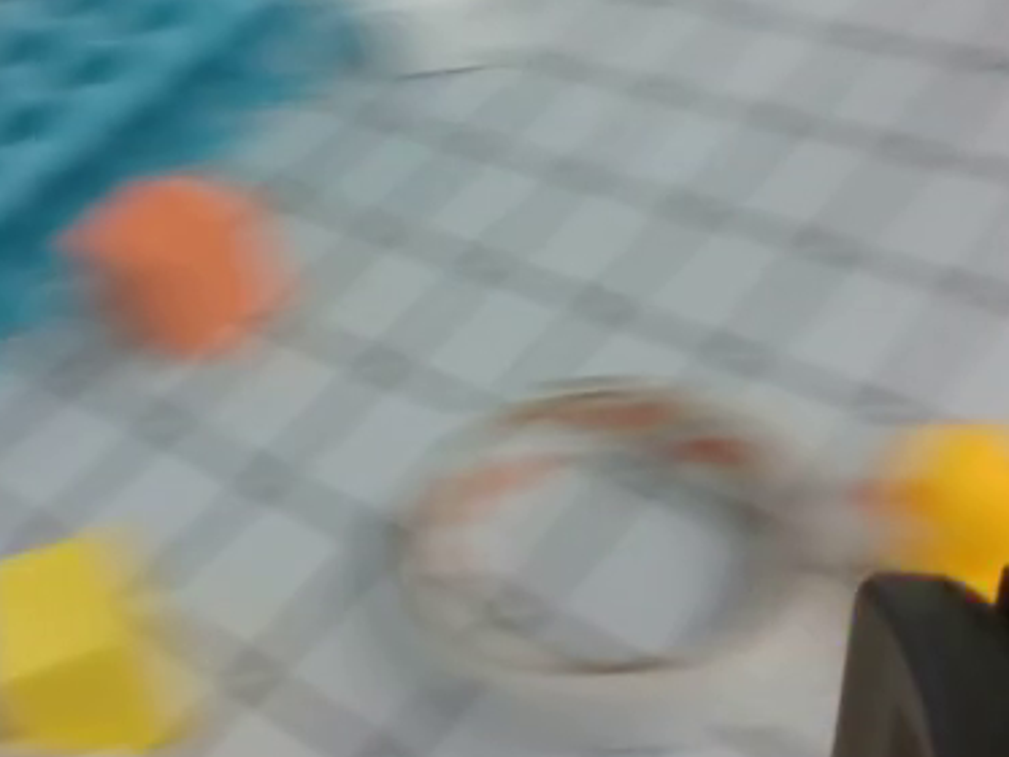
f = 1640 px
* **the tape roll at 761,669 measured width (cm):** 9
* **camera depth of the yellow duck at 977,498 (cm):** 33
